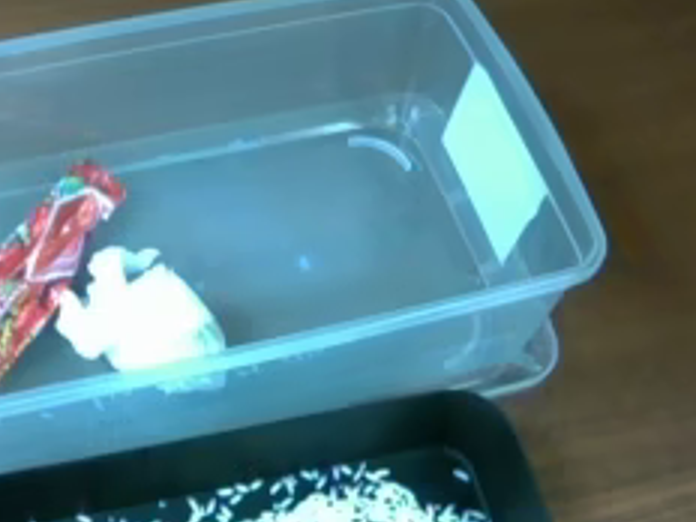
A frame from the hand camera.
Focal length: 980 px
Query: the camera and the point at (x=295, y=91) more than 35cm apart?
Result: Yes.
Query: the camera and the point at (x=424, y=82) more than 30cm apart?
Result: Yes.
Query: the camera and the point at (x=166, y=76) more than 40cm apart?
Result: Yes.
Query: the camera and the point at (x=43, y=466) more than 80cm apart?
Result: No.
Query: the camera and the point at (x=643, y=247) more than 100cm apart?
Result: No.
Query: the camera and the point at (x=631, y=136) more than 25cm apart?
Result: Yes.
